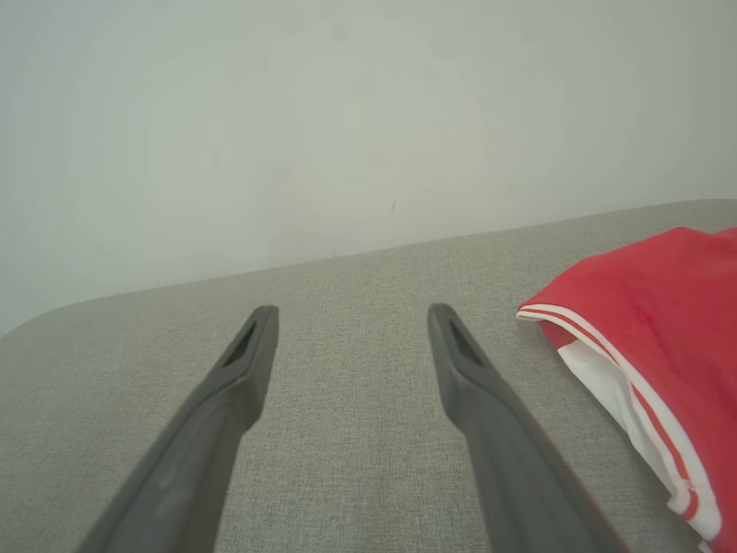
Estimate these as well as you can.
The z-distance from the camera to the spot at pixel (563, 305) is 0.231 m.
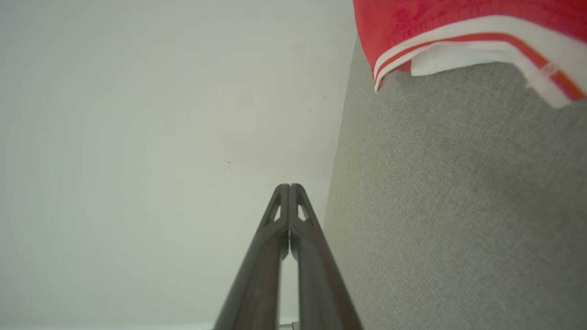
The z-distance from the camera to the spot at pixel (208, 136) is 0.588 m.
